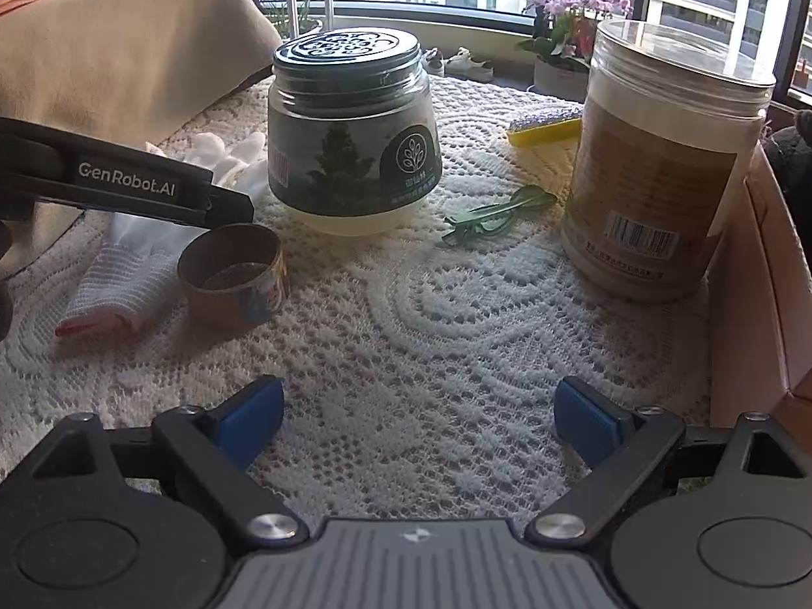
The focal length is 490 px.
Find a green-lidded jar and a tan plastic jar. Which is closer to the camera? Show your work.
Green-lidded jar: at (352, 134), depth ≈ 19.3 cm
Tan plastic jar: at (664, 168), depth ≈ 15.6 cm
Compare the depths: 15.6 < 19.3
Closer: tan plastic jar
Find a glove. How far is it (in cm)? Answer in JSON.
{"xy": [130, 258], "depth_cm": 19.9}
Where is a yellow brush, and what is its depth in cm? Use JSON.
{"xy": [544, 126], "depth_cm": 24.5}
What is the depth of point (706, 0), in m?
1.559
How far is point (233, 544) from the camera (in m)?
0.058
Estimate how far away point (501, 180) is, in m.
0.272
